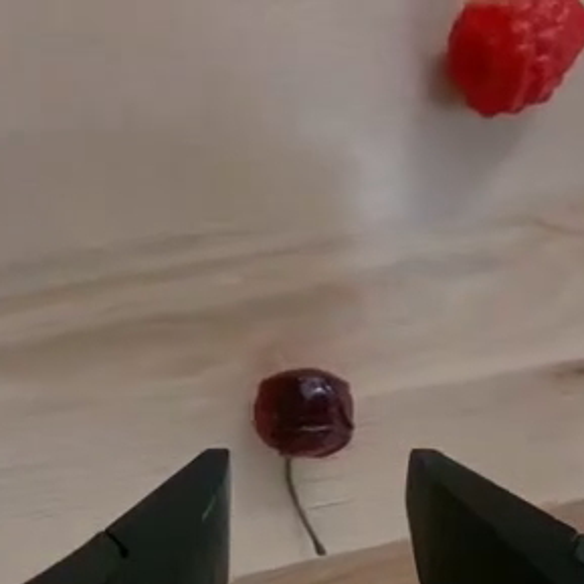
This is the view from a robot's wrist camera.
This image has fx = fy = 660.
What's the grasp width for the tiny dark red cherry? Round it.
approximately 2cm

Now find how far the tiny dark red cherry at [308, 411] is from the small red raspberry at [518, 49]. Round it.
approximately 8cm

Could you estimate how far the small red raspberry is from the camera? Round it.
approximately 12cm

